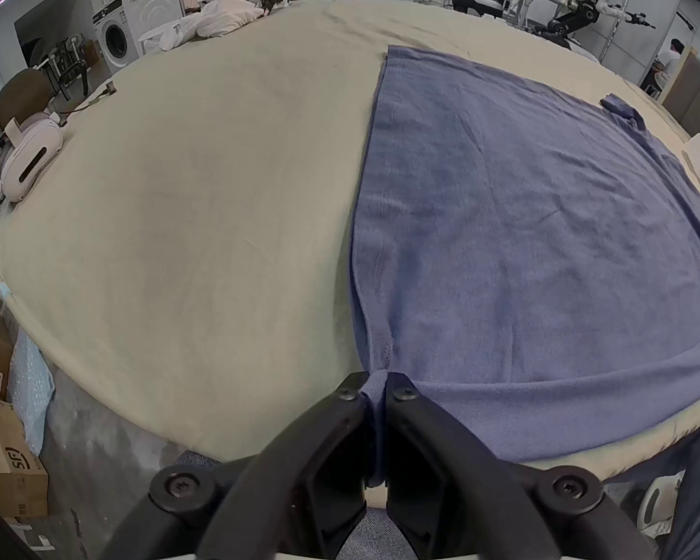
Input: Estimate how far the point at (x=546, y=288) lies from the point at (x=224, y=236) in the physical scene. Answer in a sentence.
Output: It's about 21.7 cm.
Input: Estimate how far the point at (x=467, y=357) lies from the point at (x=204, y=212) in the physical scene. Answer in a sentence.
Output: It's about 19.8 cm.
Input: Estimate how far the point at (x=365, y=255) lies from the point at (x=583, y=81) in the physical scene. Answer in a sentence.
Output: It's about 69.7 cm.
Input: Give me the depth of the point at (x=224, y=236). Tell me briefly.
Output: Somewhere near 16.9 cm.
